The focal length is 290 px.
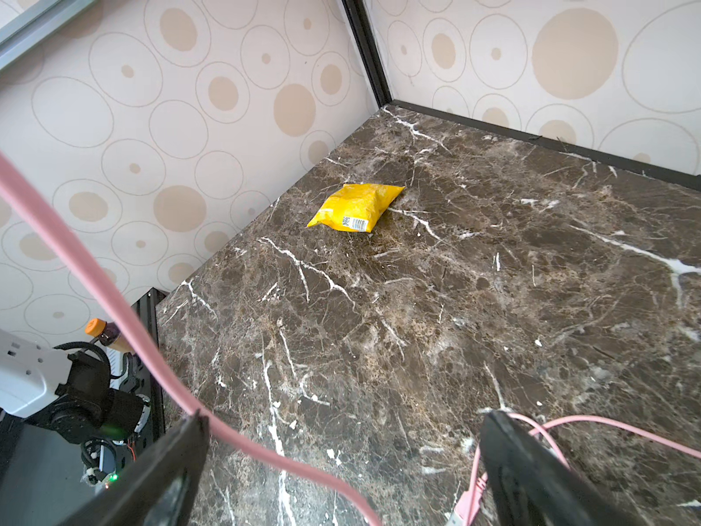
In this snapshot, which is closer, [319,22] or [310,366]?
[310,366]

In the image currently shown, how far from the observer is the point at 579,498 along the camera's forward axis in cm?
6.3

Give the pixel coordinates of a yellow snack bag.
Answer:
(354, 207)

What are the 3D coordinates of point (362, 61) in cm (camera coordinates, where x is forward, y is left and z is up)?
(70.4, -2.8, 45.4)

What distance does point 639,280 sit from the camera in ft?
0.999

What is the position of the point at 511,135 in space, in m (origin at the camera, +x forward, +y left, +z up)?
(0.497, -0.270, 0.201)

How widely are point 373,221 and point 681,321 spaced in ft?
1.117

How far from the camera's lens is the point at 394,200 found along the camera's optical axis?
51.9 cm

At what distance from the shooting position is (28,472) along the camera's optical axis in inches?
20.80

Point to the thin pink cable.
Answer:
(61, 246)

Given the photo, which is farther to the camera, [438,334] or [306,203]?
[306,203]

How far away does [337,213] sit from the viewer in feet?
1.564

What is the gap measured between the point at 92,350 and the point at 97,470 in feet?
0.556

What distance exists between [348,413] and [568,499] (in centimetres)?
31.6

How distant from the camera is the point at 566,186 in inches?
15.61

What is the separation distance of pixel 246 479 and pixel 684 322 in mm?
482

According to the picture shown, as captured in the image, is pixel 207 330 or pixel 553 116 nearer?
pixel 553 116

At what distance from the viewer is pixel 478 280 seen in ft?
1.232

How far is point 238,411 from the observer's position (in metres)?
0.417
